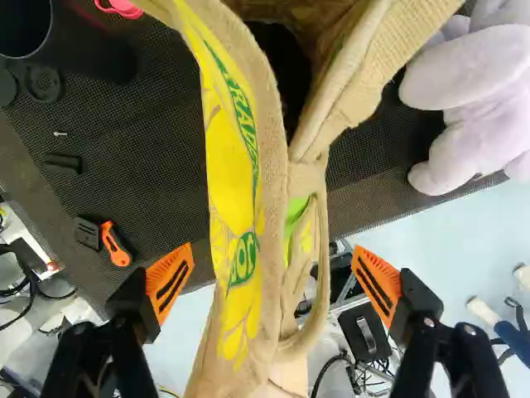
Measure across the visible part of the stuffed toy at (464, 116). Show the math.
Real span ≈ 23.8 cm
Edges: (464, 16), (464, 183)
Span in pixels = 183 - 16 = 167 px
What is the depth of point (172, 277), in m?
0.142
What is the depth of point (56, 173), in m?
0.371
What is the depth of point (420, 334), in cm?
9.8
